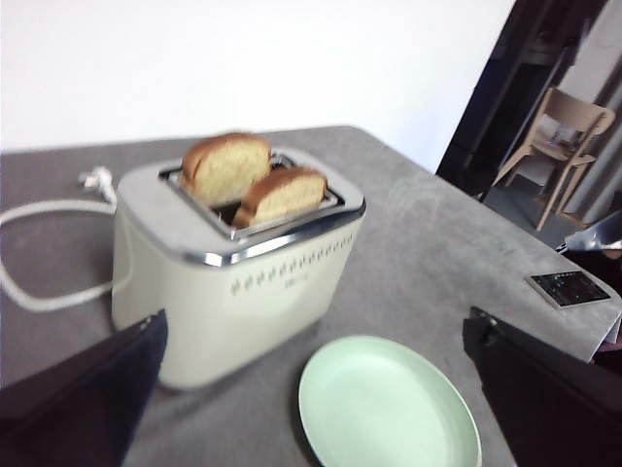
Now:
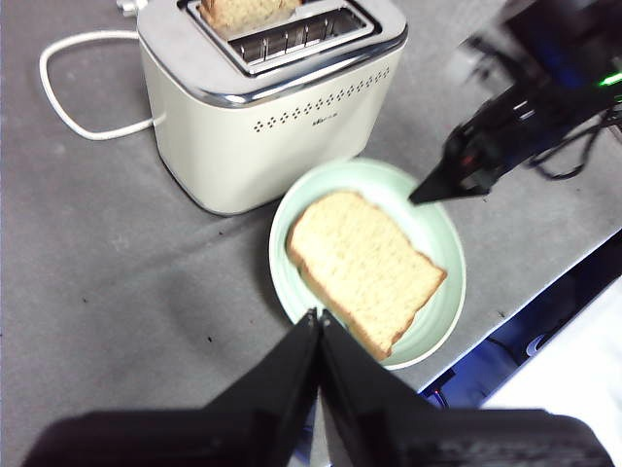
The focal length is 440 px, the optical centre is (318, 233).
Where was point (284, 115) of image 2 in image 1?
[261, 276]
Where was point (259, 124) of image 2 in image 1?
[237, 284]
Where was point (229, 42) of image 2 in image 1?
[211, 209]
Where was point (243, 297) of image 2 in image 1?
out of view
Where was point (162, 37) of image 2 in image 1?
[143, 204]
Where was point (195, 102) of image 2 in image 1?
[172, 264]
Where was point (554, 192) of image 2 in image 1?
hidden
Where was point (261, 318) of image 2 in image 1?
out of view
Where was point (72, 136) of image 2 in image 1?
[12, 305]
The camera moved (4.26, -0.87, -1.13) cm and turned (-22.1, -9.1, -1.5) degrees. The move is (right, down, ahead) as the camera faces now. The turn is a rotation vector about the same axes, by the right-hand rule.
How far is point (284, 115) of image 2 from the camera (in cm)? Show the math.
Match in image 1: (261, 276)
Lens distortion: small
Corrected for the turn = (261, 276) rotated by (22.1, 9.1, 1.5) degrees = (332, 102)
Parallax in x = 332 − 284 = 48 px
Pixels from centre = 332 − 318 = 14 px
Depth = (focal length × move right − pixels from centre × move ahead) / parallax = (440 × 4.26 − 14 × (-1.13)) / 48 = (1874.4 − (-15.82)) / 48 = 1890.22 / 48 = 39.4 cm
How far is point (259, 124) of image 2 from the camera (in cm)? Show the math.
Match in image 1: (237, 284)
Lens distortion: small
Corrected for the turn = (237, 284) rotated by (22.1, 9.1, 1.5) degrees = (308, 110)
Parallax in x = 308 − 259 = 49 px
Pixels from centre = 308 − 318 = -10 px
Depth = (focal length × move right − pixels from centre × move ahead) / parallax = (440 × 4.26 − (-10) × (-1.13)) / 49 = (1874.4 − 11.3) / 49 = 1863.1 / 49 = 38.0 cm
